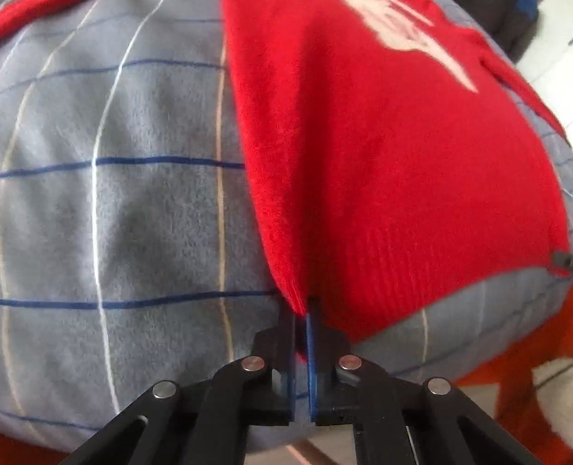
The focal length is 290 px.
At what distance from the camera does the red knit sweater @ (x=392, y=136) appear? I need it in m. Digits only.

0.146

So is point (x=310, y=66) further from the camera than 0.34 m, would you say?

no

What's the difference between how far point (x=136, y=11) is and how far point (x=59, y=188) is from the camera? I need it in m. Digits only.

0.038

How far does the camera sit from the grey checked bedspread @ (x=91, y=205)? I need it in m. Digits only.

0.096

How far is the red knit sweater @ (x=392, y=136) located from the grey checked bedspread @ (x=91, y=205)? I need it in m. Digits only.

0.153

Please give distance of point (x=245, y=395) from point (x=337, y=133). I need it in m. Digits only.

0.122

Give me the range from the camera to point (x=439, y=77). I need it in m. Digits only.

0.198

